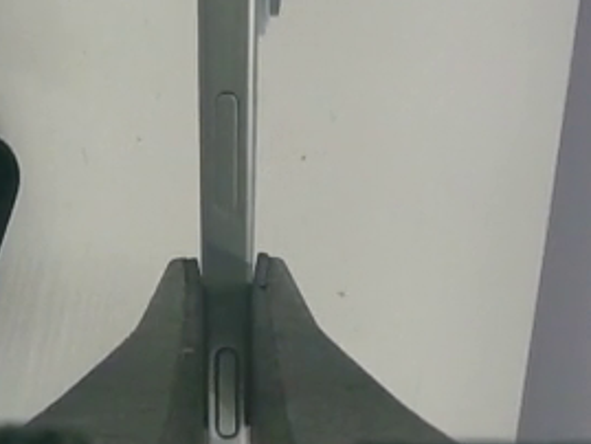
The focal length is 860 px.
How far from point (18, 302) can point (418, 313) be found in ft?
0.822

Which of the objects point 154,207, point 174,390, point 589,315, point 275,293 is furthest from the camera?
point 589,315

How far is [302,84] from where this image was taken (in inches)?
14.96

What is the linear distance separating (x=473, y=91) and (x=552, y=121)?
11.8cm

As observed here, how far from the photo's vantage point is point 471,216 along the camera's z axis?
1.665 feet

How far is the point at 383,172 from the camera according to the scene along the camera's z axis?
1.424 ft

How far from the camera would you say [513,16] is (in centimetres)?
53.9

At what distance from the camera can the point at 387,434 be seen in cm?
7.8

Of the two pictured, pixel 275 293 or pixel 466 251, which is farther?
pixel 466 251

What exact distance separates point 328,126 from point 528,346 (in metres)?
0.260

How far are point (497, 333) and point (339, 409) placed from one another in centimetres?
47.6

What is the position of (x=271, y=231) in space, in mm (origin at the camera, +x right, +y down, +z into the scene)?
(-11, 4, 369)

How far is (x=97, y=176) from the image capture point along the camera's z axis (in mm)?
294

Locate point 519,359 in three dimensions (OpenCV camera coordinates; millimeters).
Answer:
(144, 88, 569)

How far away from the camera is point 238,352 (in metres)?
0.124

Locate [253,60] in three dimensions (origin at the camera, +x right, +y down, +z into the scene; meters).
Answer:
(-0.006, -0.022, 0.113)

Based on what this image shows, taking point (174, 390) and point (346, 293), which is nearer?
point (174, 390)

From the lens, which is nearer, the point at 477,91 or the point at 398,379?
the point at 398,379

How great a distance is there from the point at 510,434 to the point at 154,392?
51.0cm

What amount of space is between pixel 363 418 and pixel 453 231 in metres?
0.418

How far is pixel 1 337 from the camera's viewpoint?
0.267 m

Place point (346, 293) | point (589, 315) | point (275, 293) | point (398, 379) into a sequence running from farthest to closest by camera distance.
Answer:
point (589, 315) > point (398, 379) > point (346, 293) > point (275, 293)

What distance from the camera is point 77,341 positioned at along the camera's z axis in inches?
11.47
